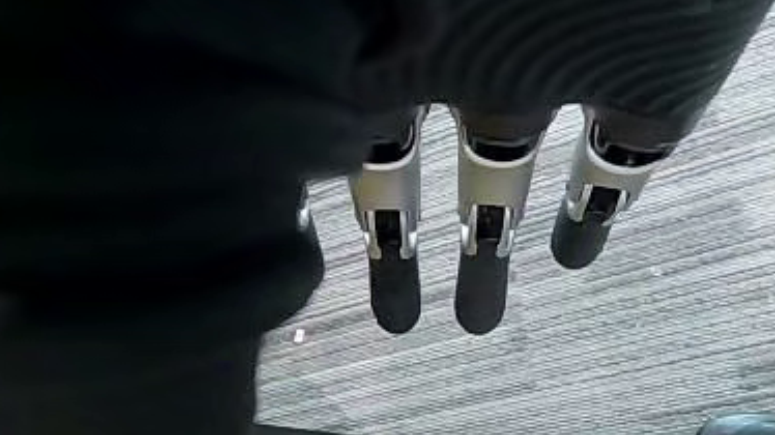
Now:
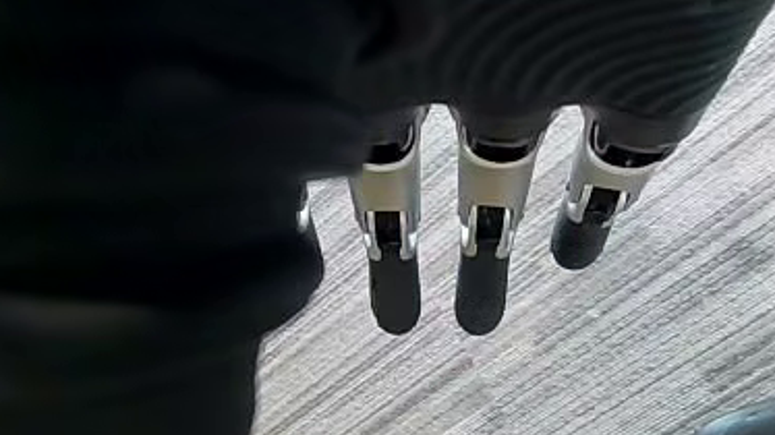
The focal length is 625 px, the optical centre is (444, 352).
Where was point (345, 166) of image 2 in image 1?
on the gripper
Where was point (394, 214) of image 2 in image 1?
on the gripper
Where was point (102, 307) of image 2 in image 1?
on the gripper
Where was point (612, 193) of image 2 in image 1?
on the gripper
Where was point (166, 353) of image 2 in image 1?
on the gripper
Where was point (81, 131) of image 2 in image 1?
on the gripper
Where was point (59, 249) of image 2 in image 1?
on the gripper
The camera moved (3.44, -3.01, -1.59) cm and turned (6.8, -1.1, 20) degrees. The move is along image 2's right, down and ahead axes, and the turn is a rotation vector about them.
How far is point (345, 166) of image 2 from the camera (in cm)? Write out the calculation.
In image 1: it moves with the camera, so can't triangulate
Estimated depth ≈ 5.7 cm
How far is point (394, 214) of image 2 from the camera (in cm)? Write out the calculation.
In image 1: it moves with the camera, so can't triangulate
Estimated depth ≈ 14.3 cm
